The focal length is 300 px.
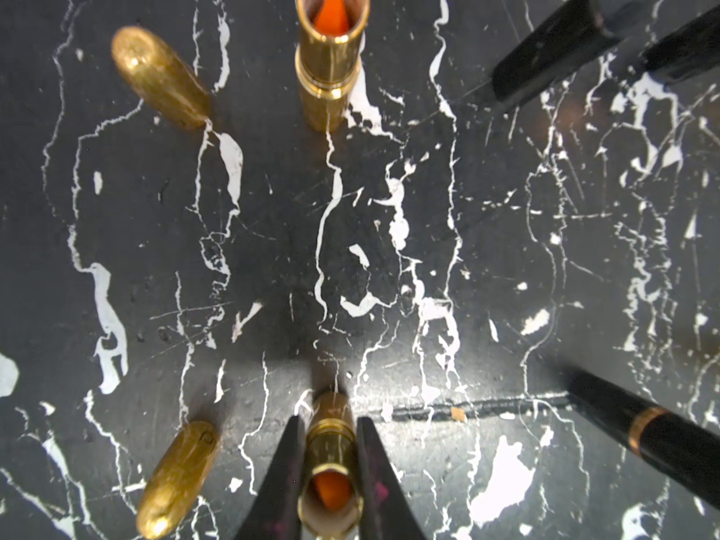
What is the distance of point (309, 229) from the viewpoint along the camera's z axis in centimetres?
12.6

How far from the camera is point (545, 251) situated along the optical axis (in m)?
0.14

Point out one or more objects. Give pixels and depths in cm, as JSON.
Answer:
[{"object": "gold lipstick", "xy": [330, 463], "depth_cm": 7.6}, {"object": "gold cap", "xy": [175, 477], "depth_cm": 10.2}]

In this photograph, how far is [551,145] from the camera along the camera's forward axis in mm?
137

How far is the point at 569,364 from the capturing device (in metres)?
0.15

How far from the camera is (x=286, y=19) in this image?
0.382 ft

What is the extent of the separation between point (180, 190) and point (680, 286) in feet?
0.74

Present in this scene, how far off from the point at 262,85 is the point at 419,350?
4.89 inches

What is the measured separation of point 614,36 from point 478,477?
166mm

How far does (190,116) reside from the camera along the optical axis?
0.11m

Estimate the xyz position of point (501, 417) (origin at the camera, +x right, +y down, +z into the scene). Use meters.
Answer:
(0.065, 0.064, 0.147)

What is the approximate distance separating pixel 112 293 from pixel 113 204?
0.03 m

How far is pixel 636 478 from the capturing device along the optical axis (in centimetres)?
16.1

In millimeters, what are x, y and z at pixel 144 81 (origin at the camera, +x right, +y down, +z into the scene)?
(-65, -53, 85)

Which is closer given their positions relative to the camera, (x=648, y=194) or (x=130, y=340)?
(x=130, y=340)

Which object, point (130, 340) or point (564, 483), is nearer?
point (130, 340)

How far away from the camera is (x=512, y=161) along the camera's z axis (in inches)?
5.32
